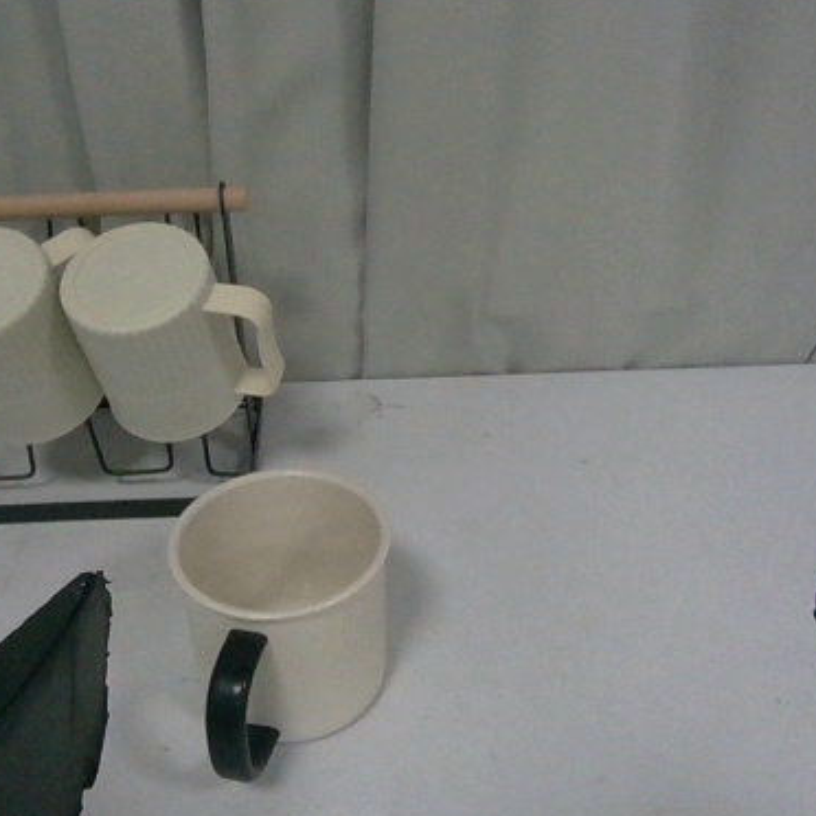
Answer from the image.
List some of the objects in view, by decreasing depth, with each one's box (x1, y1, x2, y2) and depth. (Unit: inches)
white cup: [169, 472, 390, 781], 17.4 in
white cup: [59, 222, 285, 443], 16.4 in

